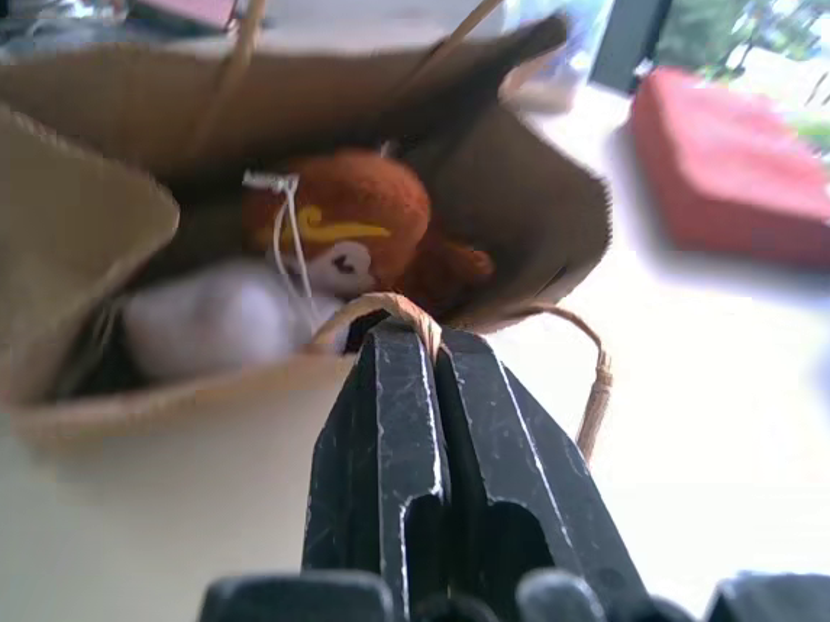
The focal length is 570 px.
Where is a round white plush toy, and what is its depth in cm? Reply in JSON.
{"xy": [231, 316], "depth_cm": 21.1}
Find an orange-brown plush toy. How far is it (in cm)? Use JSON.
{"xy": [370, 238], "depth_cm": 23.1}
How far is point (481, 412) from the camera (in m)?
0.067
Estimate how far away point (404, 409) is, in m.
0.067
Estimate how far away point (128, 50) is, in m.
0.160
